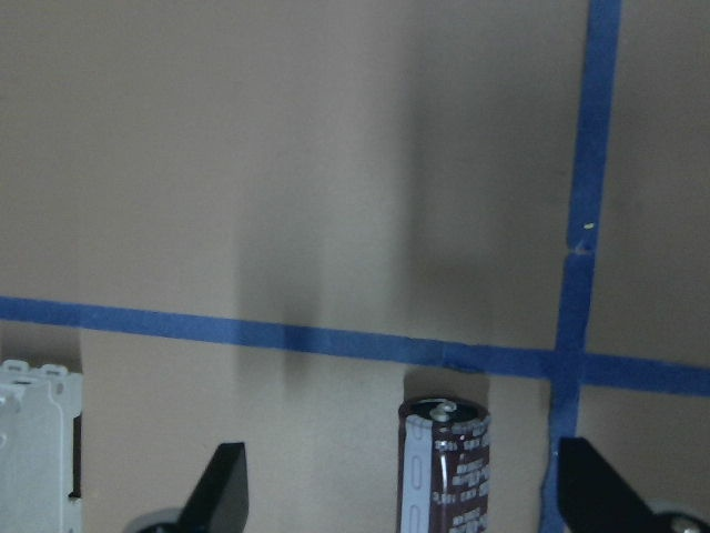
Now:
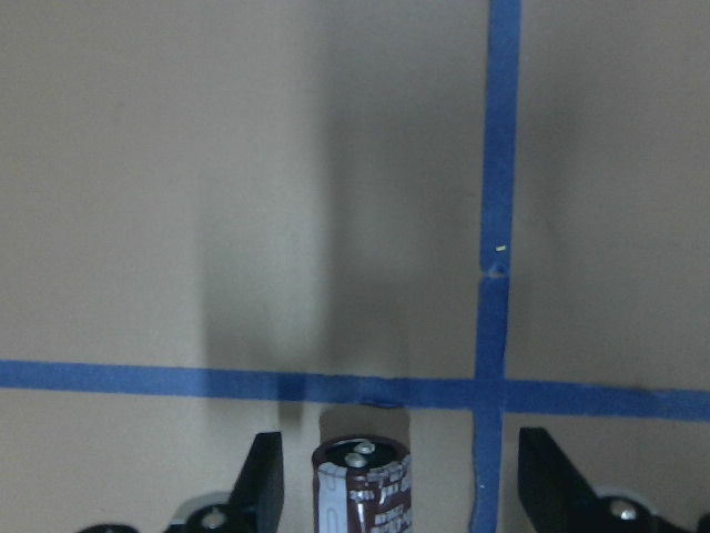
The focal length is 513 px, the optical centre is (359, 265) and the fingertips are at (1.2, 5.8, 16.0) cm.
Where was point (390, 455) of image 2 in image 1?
[472, 414]
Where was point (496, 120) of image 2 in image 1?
[592, 101]
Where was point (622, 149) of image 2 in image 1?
out of view
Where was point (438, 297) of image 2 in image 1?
[523, 270]
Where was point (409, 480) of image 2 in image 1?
[489, 438]
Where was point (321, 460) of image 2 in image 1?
[407, 413]
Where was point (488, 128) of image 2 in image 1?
[583, 108]
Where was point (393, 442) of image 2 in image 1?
[473, 404]
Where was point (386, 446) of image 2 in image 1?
[467, 407]
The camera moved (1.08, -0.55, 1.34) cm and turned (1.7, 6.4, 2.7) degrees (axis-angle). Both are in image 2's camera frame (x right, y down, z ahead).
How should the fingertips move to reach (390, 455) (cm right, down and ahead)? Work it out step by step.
In image 1: (472, 414)
Lens distortion: small
Without the rotation = (472, 414) rotated by (-1.7, -6.4, -2.7) degrees = (421, 424)
Shift in x = 421 - 390 = 31 px
Pixels from centre = 421 - 359 = 62 px
Depth = (focal length · move right - pixels from centre · move ahead) / shift = (513 · 1.08 - 62 · 1.34) / 31 = (554.04 - 83.08) / 31 = 470.96 / 31 = 15.2 cm
Right of the camera = (x - centre x) · depth / focal length = (390 - 359) · 15.2 / 513 = 0.9 cm
Down from the camera = (y - centre y) · depth / focal length = (455 - 265) · 15.2 / 513 = 5.6 cm
Offset = (right, down, depth) - fingertips = (0.9, 5.6, 15.2) - (1.2, 5.8, 16.0) = (-0.3, -0.2, -0.8) cm
Between the fingers? yes
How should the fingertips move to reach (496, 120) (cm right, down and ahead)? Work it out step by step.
In image 1: (592, 101)
Lens distortion: small
Without the rotation = (592, 101) rotated by (-1.7, -6.4, -2.7) degrees = (517, 115)
Shift in x = 517 - 496 = 21 px
Pixels from centre = 517 - 359 = 158 px
Depth = (focal length · move right - pixels from centre · move ahead) / shift = (513 · 1.08 - 158 · 1.34) / 21 = (554.04 - 211.72) / 21 = 342.32 / 21 = 16.3 cm
Right of the camera = (x - centre x) · depth / focal length = (496 - 359) · 16.3 / 513 = 4.4 cm
Down from the camera = (y - centre y) · depth / focal length = (120 - 265) · 16.3 / 513 = -4.6 cm
Offset = (right, down, depth) - fingertips = (4.4, -4.6, 16.3) - (1.2, 5.8, 16.0) = (3.2, -10.4, 0.3) cm
Between the fingers? no
